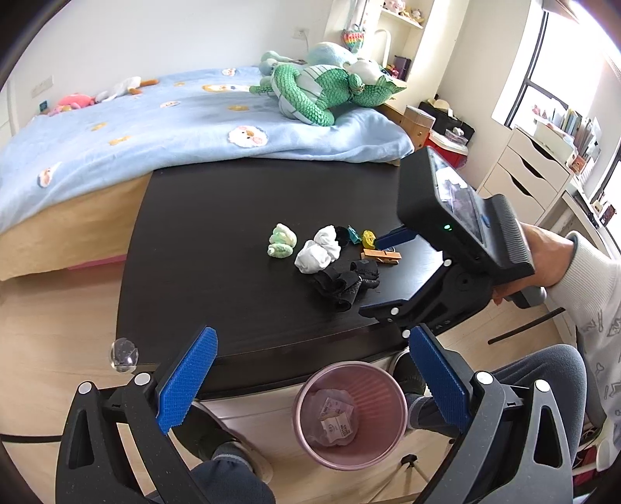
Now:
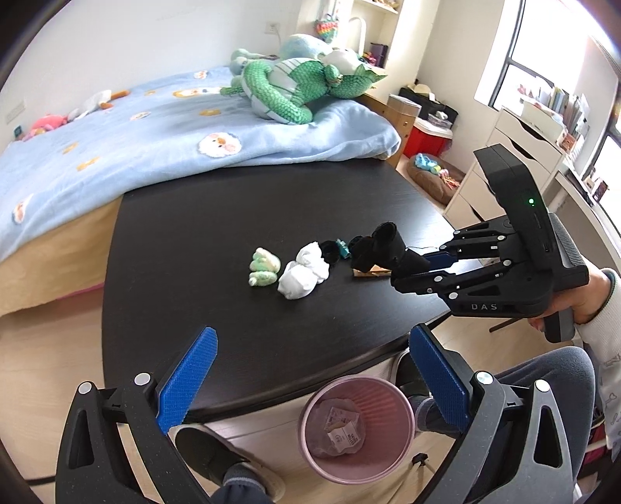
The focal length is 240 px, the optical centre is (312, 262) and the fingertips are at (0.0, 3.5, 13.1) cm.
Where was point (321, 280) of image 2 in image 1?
[333, 260]
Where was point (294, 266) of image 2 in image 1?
[312, 245]
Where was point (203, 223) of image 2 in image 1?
[229, 203]
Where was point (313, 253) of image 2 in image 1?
[330, 235]
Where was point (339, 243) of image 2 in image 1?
[349, 230]
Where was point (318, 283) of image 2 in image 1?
[331, 262]
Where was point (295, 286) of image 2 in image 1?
[312, 263]
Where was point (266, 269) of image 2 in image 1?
[284, 242]
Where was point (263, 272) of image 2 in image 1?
[281, 244]
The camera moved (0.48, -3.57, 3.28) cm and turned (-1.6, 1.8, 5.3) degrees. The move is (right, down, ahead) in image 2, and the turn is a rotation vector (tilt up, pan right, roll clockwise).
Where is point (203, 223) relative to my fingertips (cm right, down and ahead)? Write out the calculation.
Same point in image 1: (229, 203)
Lens distortion: too large to triangulate
Estimated depth ≈ 31.8 cm
Right of the camera ≈ -15.8 cm
Down from the camera ≈ -5.6 cm
Offset = (right, down, depth) - fingertips = (-15.8, -5.6, 31.8) - (0.0, 3.5, 13.1) = (-15.8, -9.1, 18.7) cm
Is that point where the fingertips would close? no
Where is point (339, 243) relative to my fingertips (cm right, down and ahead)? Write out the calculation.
Same point in image 1: (349, 230)
Lens distortion: small
With the camera's turn undone = (349, 230) rotated by (1.6, -1.8, -5.3) degrees = (338, 220)
Shift in y = 220 - 243 = -23 px
Pixels from centre = 220 - 262 = -42 px
Depth = (focal length * move down - pixels from centre * move ahead) / shift = (240 * (-3.57) - (-42) * 3.28) / (-23) = (-856.8 - (-137.76)) / (-23) = -719.04 / (-23) = 31.3 cm
Right of the camera = (x - centre x) * depth / focal length = (339 - 312) * 31.3 / 240 = 3.5 cm
Down from the camera = (y - centre y) * depth / focal length = (243 - 262) * 31.3 / 240 = -2.5 cm
Offset = (right, down, depth) - fingertips = (3.5, -2.5, 31.3) - (0.0, 3.5, 13.1) = (3.5, -6.0, 18.2) cm
Is that point where the fingertips would close? no
